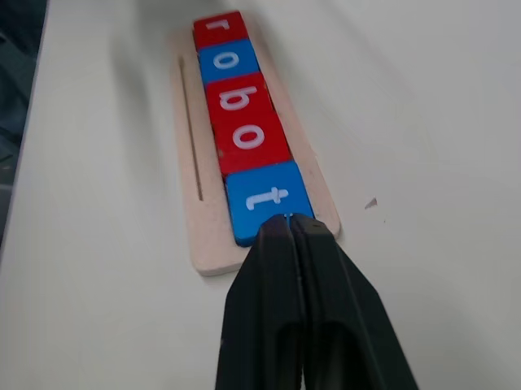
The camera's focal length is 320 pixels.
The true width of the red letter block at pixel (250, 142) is 3 cm.
